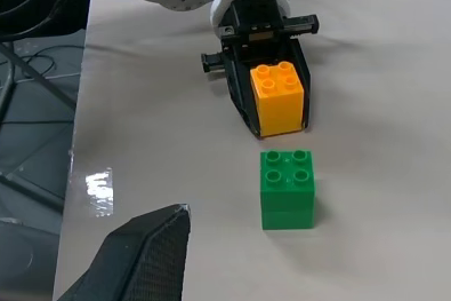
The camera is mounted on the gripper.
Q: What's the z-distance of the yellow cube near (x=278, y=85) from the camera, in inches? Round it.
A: 11 in.
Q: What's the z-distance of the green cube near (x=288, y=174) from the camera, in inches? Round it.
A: 9 in.
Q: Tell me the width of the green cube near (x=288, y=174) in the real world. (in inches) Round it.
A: 1 in.
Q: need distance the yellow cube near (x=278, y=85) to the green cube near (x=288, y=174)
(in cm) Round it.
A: 7 cm.
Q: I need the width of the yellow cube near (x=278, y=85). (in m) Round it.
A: 0.03 m.
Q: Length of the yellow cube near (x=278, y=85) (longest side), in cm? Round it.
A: 4 cm.
